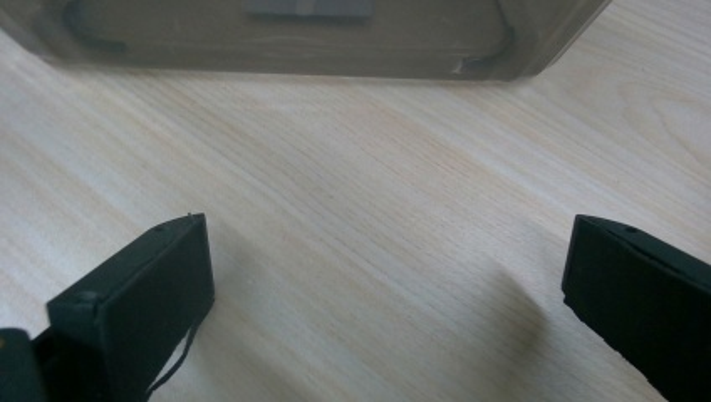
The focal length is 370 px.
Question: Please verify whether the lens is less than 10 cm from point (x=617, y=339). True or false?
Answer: true

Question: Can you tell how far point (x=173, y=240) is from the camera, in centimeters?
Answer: 6.9 cm, roughly.

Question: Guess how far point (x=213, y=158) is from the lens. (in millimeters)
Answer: The depth is 117 mm.

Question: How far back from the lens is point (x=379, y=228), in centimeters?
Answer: Point (x=379, y=228) sits about 11.1 cm away.

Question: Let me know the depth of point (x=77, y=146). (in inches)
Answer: It's about 4.5 in away.

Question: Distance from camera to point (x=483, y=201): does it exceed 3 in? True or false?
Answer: true

